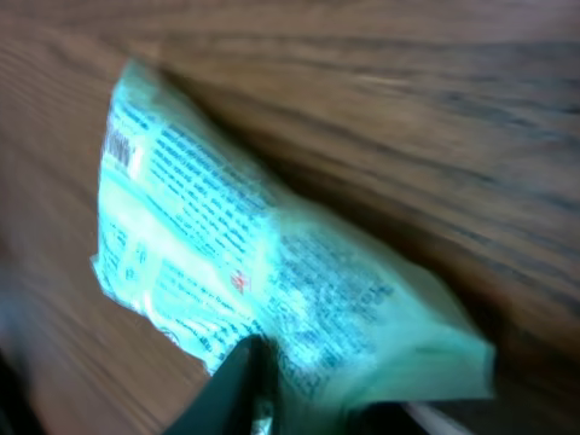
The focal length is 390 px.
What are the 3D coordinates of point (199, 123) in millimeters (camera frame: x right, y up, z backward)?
(-26, 27, -115)

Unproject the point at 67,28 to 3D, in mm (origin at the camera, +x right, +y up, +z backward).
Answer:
(-101, 86, -177)

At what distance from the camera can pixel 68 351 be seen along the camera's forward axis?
0.886 ft

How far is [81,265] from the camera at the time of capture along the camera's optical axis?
22.1cm

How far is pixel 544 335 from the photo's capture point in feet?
0.234

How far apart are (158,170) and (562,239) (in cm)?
9.8

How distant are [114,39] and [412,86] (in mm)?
126

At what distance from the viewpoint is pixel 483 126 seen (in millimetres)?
71

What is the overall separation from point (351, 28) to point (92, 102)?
13.5cm

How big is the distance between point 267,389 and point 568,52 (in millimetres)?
82

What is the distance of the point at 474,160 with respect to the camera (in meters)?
0.074

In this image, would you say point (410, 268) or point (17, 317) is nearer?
point (410, 268)

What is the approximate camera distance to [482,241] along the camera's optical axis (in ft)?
0.247

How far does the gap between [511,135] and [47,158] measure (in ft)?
0.779

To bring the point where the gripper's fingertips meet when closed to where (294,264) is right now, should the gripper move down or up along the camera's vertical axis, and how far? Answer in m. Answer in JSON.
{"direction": "up", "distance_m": 0.024}

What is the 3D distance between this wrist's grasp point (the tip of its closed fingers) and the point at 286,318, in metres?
0.018

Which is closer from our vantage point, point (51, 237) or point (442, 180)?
point (442, 180)

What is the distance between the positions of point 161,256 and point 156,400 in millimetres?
110

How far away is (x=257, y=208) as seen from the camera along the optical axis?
9.4 cm

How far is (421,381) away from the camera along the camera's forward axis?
0.244 feet

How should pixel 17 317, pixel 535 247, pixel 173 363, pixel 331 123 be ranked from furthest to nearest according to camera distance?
pixel 17 317, pixel 173 363, pixel 331 123, pixel 535 247

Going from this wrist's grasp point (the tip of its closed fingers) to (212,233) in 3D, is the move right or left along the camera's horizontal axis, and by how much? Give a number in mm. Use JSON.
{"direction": "left", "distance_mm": 21}

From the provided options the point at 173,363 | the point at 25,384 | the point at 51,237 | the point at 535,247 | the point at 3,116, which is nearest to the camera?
the point at 535,247

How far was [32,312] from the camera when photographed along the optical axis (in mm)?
318

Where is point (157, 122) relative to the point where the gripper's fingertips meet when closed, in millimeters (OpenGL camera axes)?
(-40, 62, -20)

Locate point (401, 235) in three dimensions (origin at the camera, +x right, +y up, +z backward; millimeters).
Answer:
(25, -4, -87)

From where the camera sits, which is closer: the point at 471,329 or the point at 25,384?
the point at 471,329
